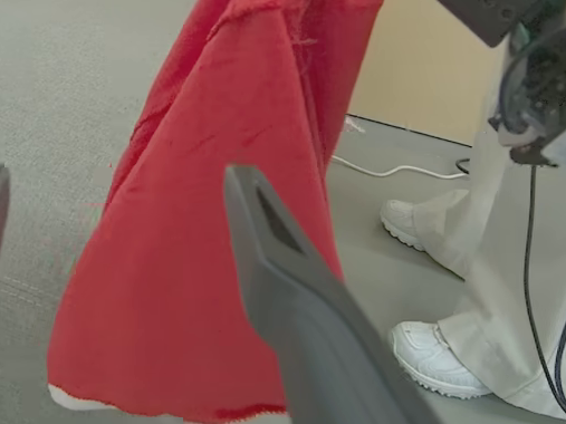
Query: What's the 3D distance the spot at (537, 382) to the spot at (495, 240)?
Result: The spot at (537, 382) and the spot at (495, 240) sit about 17.6 centimeters from each other.
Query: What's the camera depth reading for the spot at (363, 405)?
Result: The range from the camera to the spot at (363, 405) is 7.6 centimeters.
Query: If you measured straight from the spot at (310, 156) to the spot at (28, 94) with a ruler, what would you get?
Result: Measured point to point, the spot at (310, 156) and the spot at (28, 94) are 40.3 centimeters apart.
